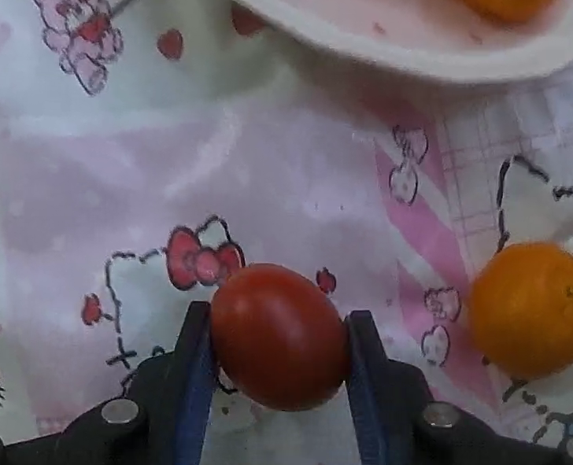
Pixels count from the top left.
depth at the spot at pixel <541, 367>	130 millimetres
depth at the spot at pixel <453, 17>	158 millimetres
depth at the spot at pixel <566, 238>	161 millimetres
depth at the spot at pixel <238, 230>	144 millimetres
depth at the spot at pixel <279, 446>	139 millimetres
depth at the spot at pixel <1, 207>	126 millimetres
